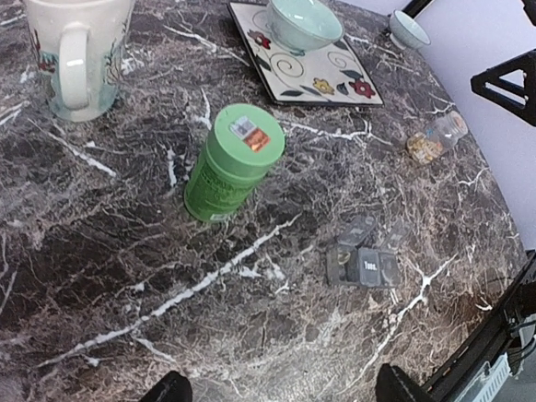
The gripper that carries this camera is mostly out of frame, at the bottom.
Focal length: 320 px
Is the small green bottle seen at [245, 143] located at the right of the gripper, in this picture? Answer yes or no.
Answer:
No.
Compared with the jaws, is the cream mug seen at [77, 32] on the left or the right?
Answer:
left
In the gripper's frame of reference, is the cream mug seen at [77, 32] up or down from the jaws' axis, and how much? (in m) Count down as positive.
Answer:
-0.134
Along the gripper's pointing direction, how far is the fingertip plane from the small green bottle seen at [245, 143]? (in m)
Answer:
0.134
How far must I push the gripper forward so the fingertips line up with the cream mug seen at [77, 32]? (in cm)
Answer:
12.0
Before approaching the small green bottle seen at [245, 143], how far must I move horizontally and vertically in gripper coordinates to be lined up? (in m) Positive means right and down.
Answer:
[-0.023, -0.051]
